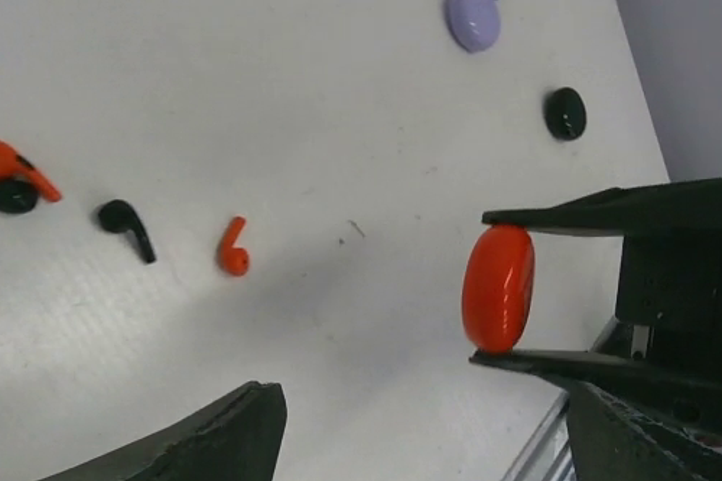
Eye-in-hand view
forward reach from the jaw tips to the black earbud at x=117, y=215 = 119 millimetres
the black earbud at x=117, y=215 offset from gripper (L/R) = Left: 140 millimetres
